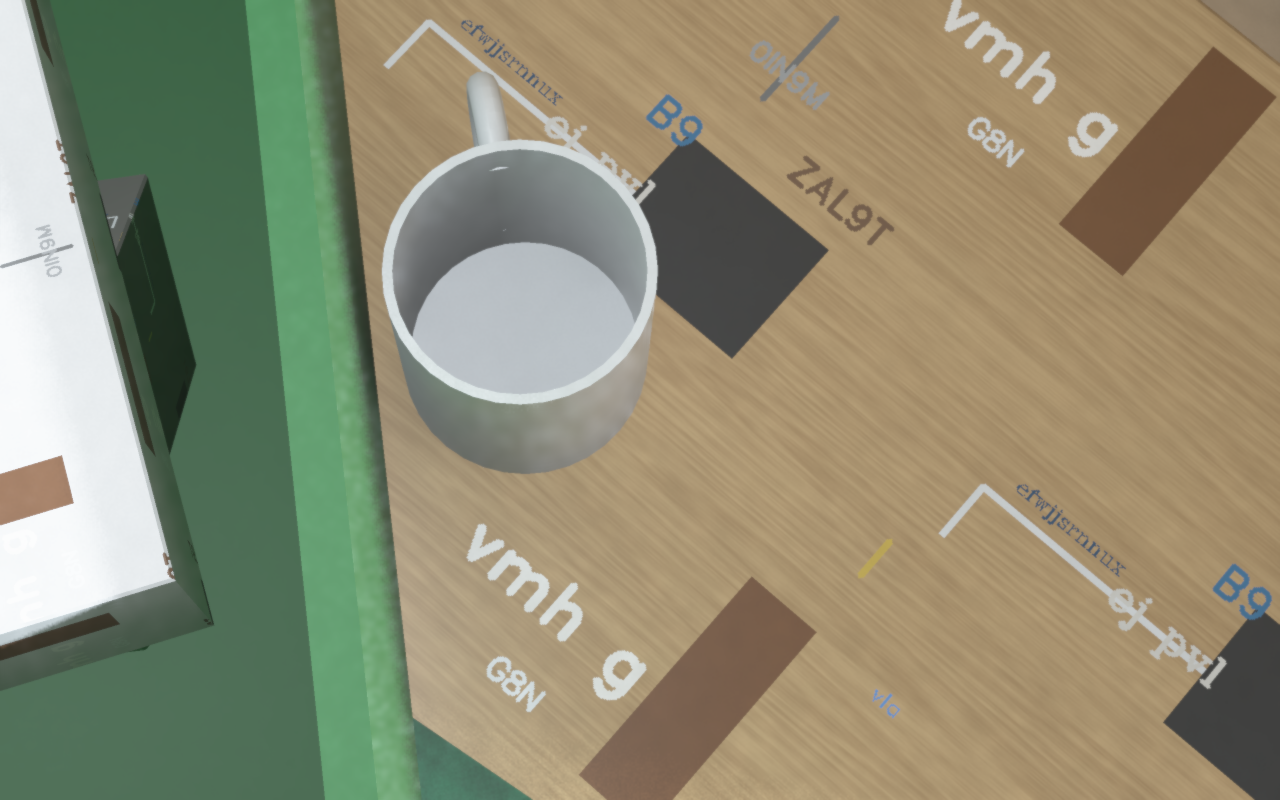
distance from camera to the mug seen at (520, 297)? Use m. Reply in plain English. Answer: From the look of it, the mug seen at (520, 297) is 0.854 m from the camera.
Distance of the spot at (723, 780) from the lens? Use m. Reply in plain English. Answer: The camera sees the spot at (723, 780) at a depth of 0.822 m.
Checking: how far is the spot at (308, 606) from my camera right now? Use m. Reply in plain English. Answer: The photo places the spot at (308, 606) at a depth of 0.609 m.
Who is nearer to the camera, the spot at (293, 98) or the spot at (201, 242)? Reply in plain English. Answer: Weighing the spot at (293, 98) against the spot at (201, 242) for camera distance, the nearer is the spot at (293, 98).
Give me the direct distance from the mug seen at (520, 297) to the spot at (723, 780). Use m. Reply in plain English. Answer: The Euclidean distance from the mug seen at (520, 297) to the spot at (723, 780) measures 0.172 m.
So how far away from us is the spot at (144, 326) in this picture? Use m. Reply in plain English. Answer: The camera is separated from the spot at (144, 326) by 0.742 m.
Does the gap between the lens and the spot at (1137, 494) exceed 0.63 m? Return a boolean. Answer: True
